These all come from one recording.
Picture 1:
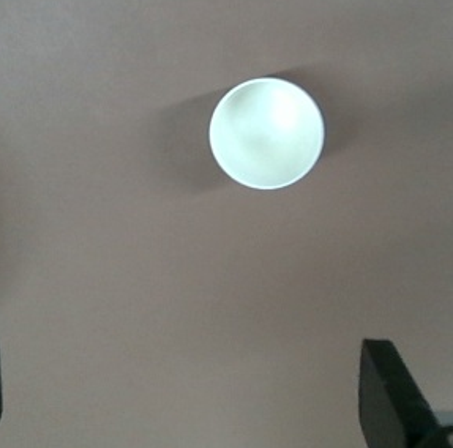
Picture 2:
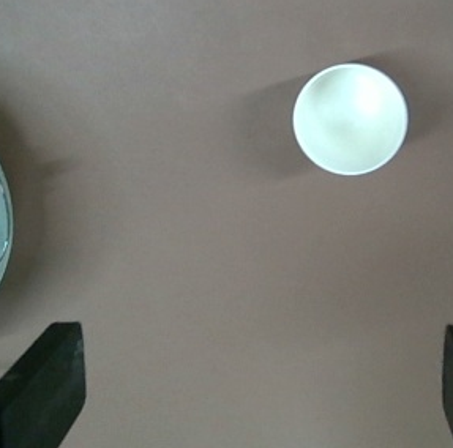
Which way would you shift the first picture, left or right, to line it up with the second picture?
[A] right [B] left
[A] right
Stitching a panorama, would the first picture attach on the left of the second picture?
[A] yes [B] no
[B] no
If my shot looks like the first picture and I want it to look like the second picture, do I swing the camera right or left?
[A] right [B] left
[B] left
